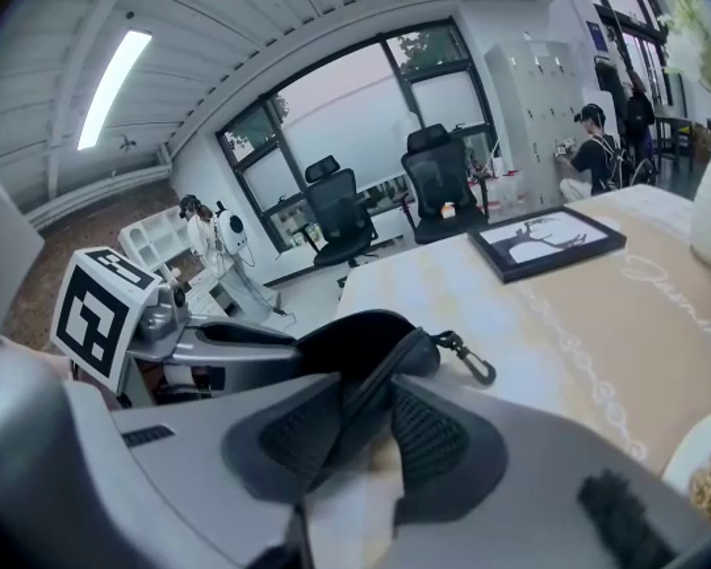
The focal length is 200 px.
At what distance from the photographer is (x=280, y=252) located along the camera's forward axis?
3150 millimetres

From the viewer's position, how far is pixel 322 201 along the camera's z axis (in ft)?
5.848

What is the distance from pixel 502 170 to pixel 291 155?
269.5 cm

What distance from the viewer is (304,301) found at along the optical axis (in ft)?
7.472

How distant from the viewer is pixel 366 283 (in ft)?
1.109

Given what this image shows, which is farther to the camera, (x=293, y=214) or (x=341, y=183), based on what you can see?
(x=293, y=214)

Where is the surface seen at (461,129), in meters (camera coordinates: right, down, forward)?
(1.294, -1.931, 1.859)

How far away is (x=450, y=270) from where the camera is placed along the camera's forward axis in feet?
0.870

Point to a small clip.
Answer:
(472, 364)

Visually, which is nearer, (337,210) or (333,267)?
(337,210)

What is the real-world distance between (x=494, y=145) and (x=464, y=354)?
2.983m

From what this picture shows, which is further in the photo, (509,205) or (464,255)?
(509,205)

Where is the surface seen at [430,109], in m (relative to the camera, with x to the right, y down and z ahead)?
(0.877, -2.130, 1.815)

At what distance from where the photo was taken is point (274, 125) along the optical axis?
2.105 meters

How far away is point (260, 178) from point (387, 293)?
3.113 m

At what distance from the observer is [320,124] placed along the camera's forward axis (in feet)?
6.876

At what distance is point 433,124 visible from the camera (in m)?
1.910

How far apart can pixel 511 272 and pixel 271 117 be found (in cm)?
314.7
